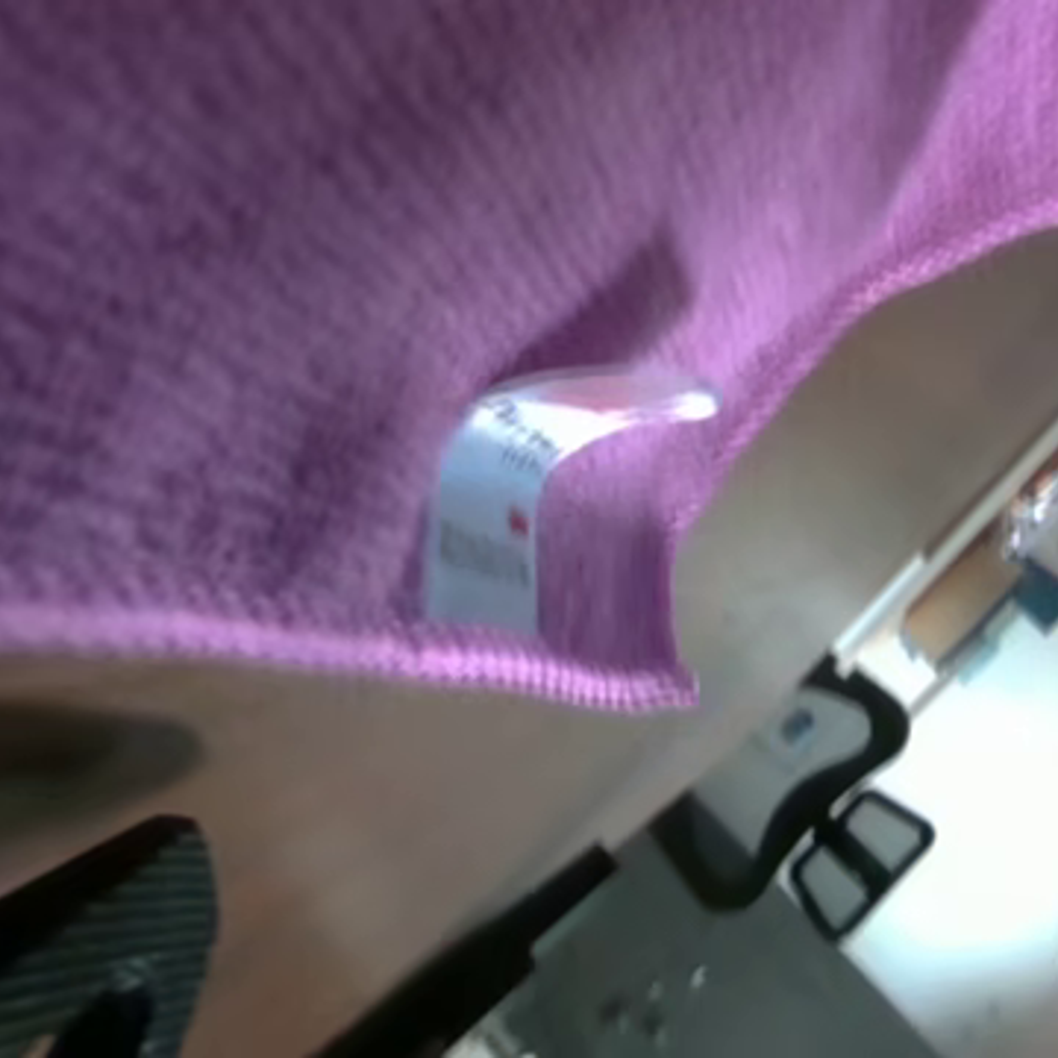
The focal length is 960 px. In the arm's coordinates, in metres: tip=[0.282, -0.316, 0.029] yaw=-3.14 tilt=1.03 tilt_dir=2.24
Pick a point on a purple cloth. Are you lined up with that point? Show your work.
Purple cloth: at (136, 254)
Going straight down, the gripper lands at: (382, 614)
Offset right in the image ≈ 0.002 m
Offset up in the image ≈ 0.061 m
Image right, in the arm's axes = (cos(yaw), sin(yaw)) = (cos(-3.14), sin(-3.14)) = (-1.000, -0.002)
Image up, in the arm's axes = (-sin(yaw), cos(yaw)) = (0.002, -1.000)
Move = offset right × image right + offset up × image up = 0.002 × (-1.000, -0.002) + 0.061 × (0.002, -1.000) = (-0.002, -0.061) m
New position = tip + move = (0.282, -0.316) + (-0.002, -0.061) = (0.280, -0.377) m
Distance to move = √((-0.002)² + (-0.061)²) = 0.061 m
Lined up (within 0.02 m)? 0.061 ≥ 0.02, so no
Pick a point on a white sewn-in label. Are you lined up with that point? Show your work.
White sewn-in label: at (542, 415)
Going straight down, the gripper lands at: (382, 614)
Offset right in the image ≈ 0.022 m
Offset up in the image ≈ 0.020 m
Image right, in the arm's axes = (cos(yaw), sin(yaw)) = (cos(-3.14), sin(-3.14)) = (-1.000, -0.002)
Image up, in the arm's axes = (-sin(yaw), cos(yaw)) = (0.002, -1.000)
Move = offset right × image right + offset up × image up = 0.022 × (-1.000, -0.002) + 0.020 × (0.002, -1.000) = (-0.022, -0.020) m
New position = tip + move = (0.282, -0.316) + (-0.022, -0.020) = (0.260, -0.336) m
Distance to move = √((-0.022)² + (-0.020)²) = 0.030 m
Lined up (within 0.02 m)? 0.030 ≥ 0.02, so no
